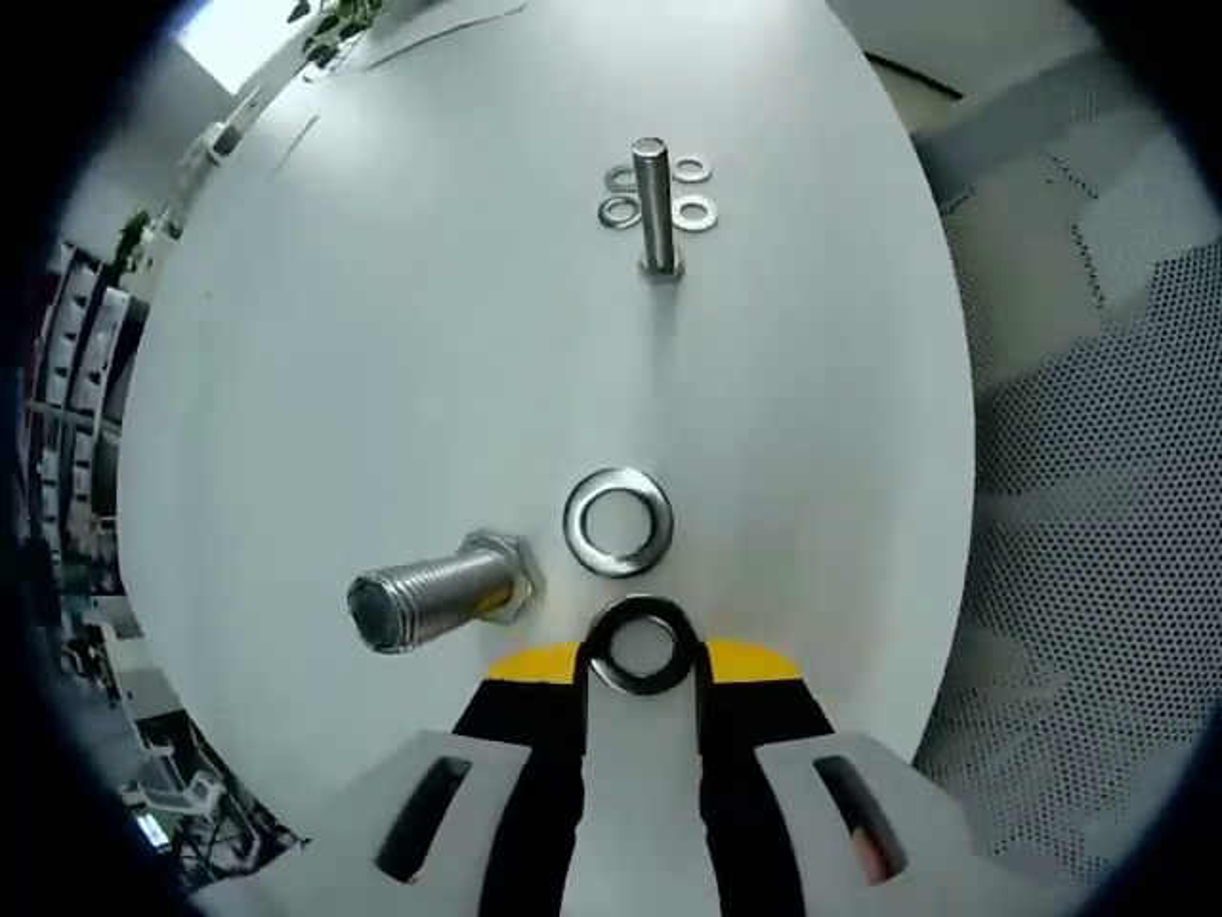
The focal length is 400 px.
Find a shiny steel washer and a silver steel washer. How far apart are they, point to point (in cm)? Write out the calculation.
Shiny steel washer: pixel (604, 482), depth ~ 13.1 cm
Silver steel washer: pixel (694, 224), depth ~ 13.8 cm
Difference in the image plane ~ 10.5 cm
Depth difference = 13.8 - 13.1 = 0.7 cm
Total distance = sqrt(difference in the image plane**2 + depth difference**2) = sqrt(10.5**2 + 0.7**2) = 10.5 cm
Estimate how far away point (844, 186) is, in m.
0.134
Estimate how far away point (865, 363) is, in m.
0.125
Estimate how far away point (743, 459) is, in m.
0.127
